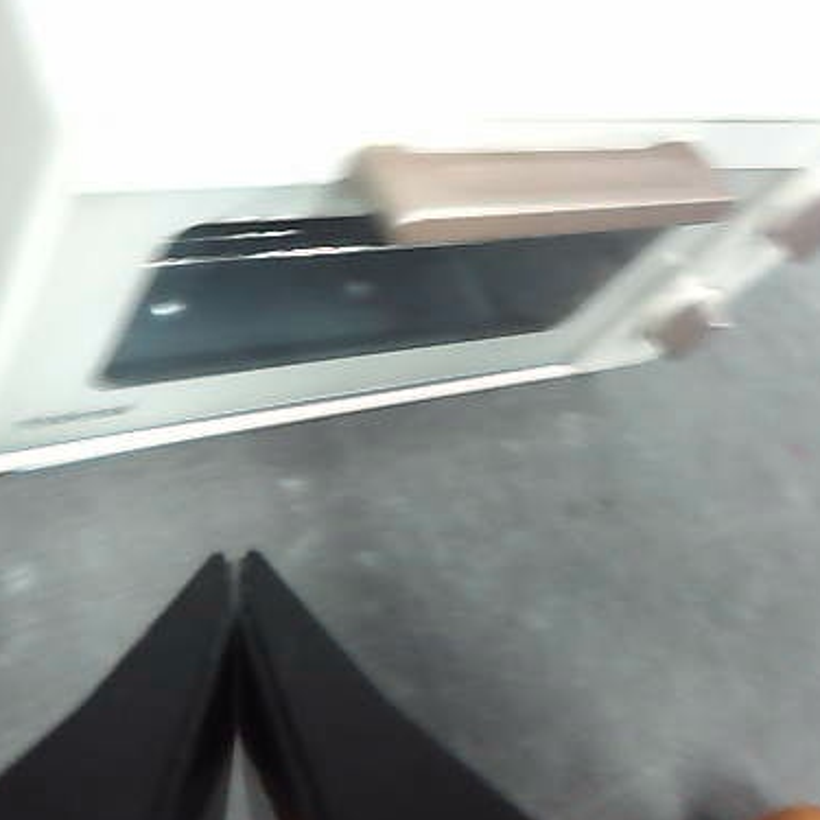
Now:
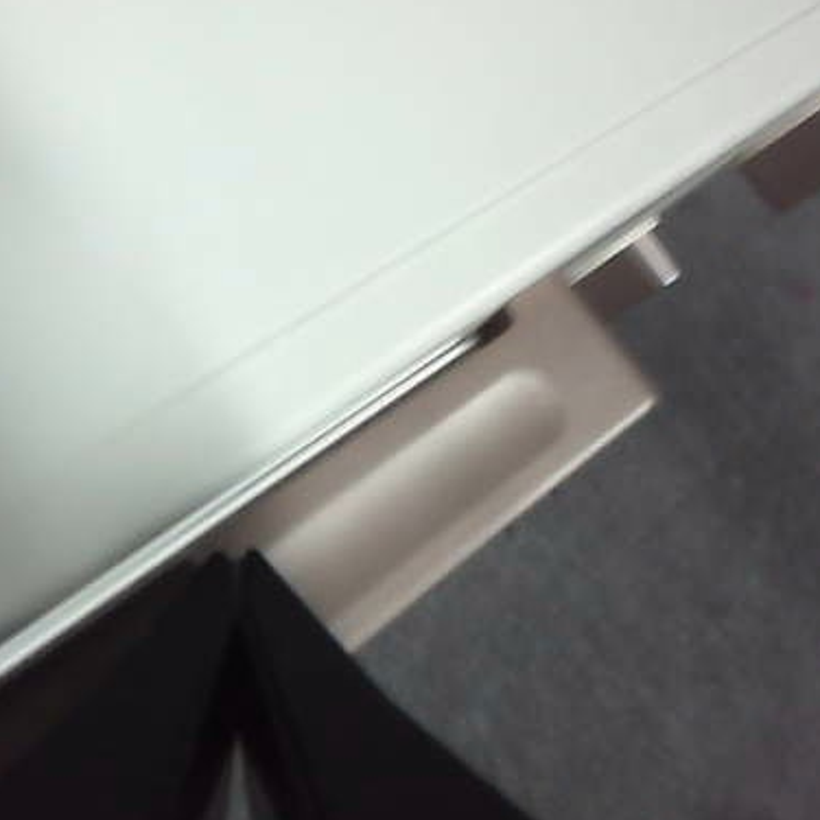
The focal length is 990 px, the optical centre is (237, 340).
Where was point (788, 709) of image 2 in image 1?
[770, 710]
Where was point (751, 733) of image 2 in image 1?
[740, 715]
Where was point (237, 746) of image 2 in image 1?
on the gripper
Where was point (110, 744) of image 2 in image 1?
on the gripper
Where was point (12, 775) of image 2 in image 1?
on the gripper
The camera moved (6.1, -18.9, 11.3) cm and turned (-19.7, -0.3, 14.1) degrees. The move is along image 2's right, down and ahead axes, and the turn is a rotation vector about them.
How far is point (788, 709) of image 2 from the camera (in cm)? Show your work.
Same point in image 1: (770, 710)
Lens distortion: small
With the camera's turn undone = (770, 710) rotated by (19.7, 0.3, -14.1) degrees = (784, 224)
Shift in y = 224 - 709 = -485 px
Pixels from centre = 224 - 340 = -116 px
Depth = (focal length * move down - pixels from centre * move ahead) / shift = (990 * (-18.9) - (-116) * 11.3) / (-485) = (-18711 - (-1310.8)) / (-485) = -17400.2 / (-485) = 35.9 cm
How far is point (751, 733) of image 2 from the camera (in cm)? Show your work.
Same point in image 1: (740, 715)
Lens distortion: small
With the camera's turn undone = (740, 715) rotated by (19.7, 0.3, -14.1) degrees = (756, 236)
Shift in y = 236 - 733 = -497 px
Pixels from centre = 236 - 340 = -104 px
Depth = (focal length * move down - pixels from centre * move ahead) / shift = (990 * (-18.9) - (-104) * 11.3) / (-497) = (-18711 - (-1175.2)) / (-497) = -17535.8 / (-497) = 35.3 cm
